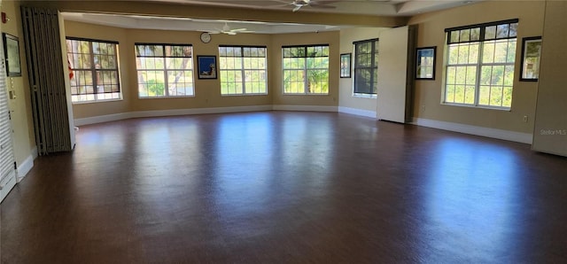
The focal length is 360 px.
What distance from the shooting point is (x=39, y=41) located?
5.96 meters

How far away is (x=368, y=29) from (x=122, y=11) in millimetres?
6675

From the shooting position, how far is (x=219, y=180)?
4609 mm

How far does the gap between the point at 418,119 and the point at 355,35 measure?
350 cm

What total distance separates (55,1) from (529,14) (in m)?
8.26

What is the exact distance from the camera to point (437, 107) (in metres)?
8.61

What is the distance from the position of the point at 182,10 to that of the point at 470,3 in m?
5.85

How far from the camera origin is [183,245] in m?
2.85

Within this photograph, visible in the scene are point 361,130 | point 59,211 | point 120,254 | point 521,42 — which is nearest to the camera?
point 120,254

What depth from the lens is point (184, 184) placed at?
174 inches

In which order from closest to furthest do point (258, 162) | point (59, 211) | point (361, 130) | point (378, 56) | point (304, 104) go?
point (59, 211)
point (258, 162)
point (361, 130)
point (378, 56)
point (304, 104)

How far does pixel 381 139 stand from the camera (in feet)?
24.1

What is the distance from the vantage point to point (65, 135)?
21.0 ft

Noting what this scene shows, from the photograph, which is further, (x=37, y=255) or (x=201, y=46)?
(x=201, y=46)

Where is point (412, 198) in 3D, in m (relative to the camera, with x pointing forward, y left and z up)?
(3.88, -1.37, -0.70)

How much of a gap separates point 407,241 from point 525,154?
417 cm

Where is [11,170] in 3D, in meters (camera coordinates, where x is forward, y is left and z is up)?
(4.35, 3.24, -0.46)

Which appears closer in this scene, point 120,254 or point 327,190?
point 120,254

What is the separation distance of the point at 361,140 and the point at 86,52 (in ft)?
24.9

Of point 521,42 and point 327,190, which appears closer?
point 327,190

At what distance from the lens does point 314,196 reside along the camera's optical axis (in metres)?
3.98

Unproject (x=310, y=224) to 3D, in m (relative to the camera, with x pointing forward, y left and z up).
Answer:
(3.23, -0.24, -0.82)

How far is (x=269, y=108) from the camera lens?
43.6 ft
